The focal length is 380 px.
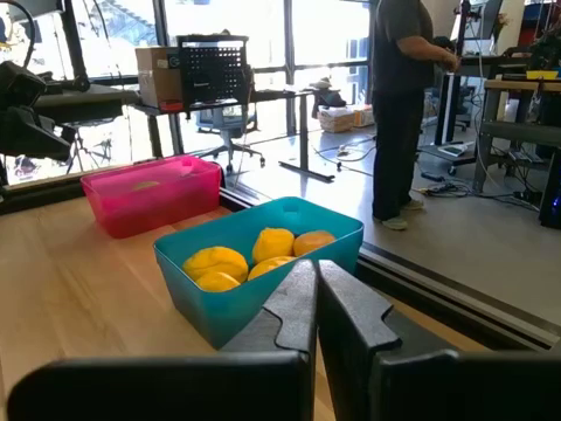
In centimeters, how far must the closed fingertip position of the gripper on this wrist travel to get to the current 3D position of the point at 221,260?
28.0

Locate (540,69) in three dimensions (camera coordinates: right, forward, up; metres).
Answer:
(1.879, 2.688, 1.018)

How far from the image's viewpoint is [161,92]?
8.068 ft

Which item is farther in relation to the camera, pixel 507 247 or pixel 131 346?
pixel 507 247

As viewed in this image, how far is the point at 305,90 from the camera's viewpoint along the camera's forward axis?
10.532 ft

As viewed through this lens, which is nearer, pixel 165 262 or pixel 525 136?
pixel 165 262

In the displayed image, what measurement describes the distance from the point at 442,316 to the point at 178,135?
367.7 cm

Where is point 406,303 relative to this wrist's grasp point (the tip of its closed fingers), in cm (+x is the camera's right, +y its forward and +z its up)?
(11.1, 25.8, -7.2)

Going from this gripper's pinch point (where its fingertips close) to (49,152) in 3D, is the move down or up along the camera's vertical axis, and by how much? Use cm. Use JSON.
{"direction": "up", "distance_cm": 9.5}

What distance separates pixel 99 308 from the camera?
0.383 metres

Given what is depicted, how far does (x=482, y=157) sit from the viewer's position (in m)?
3.027

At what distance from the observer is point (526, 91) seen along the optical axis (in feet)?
9.191

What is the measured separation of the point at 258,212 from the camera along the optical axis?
0.446 metres

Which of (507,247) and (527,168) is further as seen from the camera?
(527,168)

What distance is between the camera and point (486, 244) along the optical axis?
227.0 centimetres

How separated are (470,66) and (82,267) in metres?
3.619

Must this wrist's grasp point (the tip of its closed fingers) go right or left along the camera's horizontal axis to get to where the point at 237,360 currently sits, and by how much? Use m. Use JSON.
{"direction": "left", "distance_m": 0.016}

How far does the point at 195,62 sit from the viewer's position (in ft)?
8.051

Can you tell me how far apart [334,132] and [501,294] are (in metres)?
3.730

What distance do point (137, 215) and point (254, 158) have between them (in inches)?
149.14

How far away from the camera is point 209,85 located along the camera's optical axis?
99.15 inches

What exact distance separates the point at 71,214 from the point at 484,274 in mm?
1994

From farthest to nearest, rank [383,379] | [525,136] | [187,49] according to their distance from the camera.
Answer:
1. [525,136]
2. [187,49]
3. [383,379]

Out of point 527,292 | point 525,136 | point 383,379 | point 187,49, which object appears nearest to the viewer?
point 383,379

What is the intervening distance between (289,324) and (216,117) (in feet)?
12.285

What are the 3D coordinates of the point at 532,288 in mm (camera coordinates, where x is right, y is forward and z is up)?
(1246, 1841, -384)

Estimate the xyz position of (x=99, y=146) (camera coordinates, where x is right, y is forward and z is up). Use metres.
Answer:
(-1.480, 3.108, 0.523)
